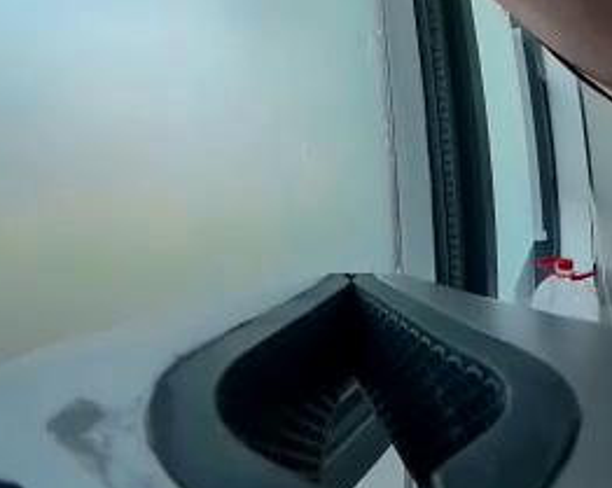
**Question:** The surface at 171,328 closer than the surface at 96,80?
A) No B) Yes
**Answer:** A

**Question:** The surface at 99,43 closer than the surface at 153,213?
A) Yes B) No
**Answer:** A

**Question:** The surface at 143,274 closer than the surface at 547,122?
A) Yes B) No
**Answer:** A

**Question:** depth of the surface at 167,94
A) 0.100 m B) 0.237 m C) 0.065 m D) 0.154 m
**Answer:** B

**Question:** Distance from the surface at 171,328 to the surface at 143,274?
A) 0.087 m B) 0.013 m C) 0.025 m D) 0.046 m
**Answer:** D

